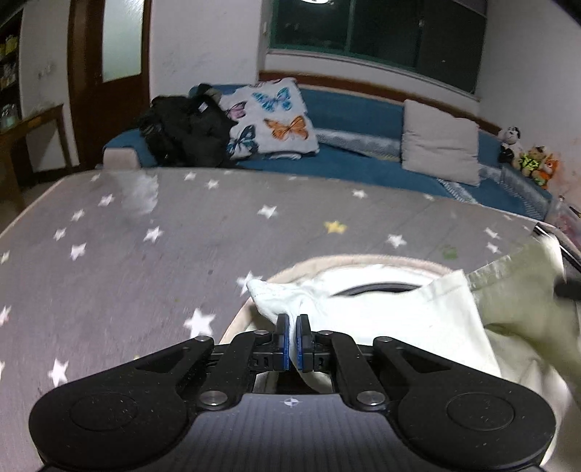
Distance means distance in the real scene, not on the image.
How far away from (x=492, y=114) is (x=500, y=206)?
47.51 inches

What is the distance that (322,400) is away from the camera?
6.0 centimetres

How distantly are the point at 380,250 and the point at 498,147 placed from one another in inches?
79.84

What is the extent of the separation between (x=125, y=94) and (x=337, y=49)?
1824 mm

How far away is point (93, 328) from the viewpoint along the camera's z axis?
0.567 ft

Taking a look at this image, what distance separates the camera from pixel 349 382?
2.59 inches

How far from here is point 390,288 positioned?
0.245 metres

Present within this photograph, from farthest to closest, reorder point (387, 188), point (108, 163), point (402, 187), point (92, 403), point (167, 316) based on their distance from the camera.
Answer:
point (402, 187) > point (108, 163) > point (387, 188) > point (167, 316) > point (92, 403)

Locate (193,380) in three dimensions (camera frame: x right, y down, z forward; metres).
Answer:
(-0.030, 0.037, 0.071)

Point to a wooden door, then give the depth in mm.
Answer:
(109, 73), 1503 mm

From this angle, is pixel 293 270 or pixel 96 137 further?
pixel 96 137

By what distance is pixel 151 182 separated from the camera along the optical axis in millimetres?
372

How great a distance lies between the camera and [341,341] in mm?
97

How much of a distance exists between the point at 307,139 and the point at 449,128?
931 millimetres

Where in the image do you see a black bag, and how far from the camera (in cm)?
(185, 127), 111.4 cm

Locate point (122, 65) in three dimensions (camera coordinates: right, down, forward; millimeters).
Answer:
(-1411, -1578, 1485)

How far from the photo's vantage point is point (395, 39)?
5.618 ft

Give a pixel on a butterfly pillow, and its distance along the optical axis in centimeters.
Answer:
(272, 120), 127.7 centimeters

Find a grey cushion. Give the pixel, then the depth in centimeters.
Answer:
(439,142), 139.9 centimeters

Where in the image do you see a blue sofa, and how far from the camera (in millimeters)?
(356,116), 1487 millimeters

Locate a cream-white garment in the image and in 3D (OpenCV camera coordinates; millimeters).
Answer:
(392, 312), at (79, 45, 201)

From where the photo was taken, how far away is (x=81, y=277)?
21.0 cm

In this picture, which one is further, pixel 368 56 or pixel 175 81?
pixel 368 56
